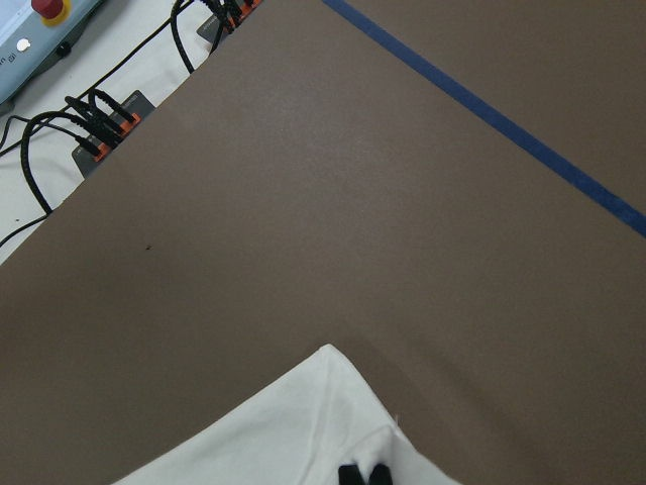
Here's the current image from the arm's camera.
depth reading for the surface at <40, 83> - 52.0 cm.
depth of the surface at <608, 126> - 27.2 cm.
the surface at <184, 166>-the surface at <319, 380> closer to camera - The surface at <319, 380>.
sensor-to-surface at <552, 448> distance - 23.6 cm.
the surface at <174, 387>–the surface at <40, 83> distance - 41.8 cm.
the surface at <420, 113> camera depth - 30.0 cm.
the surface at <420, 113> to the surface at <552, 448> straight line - 20.5 cm.
